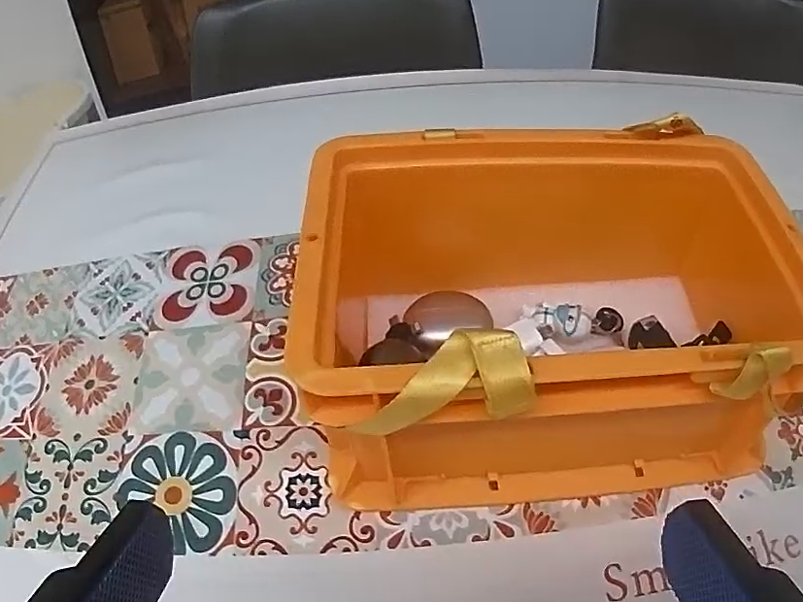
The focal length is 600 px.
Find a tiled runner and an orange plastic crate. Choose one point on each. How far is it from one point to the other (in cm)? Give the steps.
Tiled runner: pixel (86, 388), depth: about 43.0 cm
Orange plastic crate: pixel (405, 213), depth: about 39.6 cm
Difference in the image plane: about 28.8 cm
Depth difference = 43.0 - 39.6 = 3.4 cm
Distance = sqrt(difference in the image plane^2 + depth difference^2) = sqrt(28.8^2 + 3.4^2) = 29.0 cm
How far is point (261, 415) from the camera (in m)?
0.412
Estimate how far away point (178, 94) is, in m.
1.247
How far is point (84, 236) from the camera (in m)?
0.550
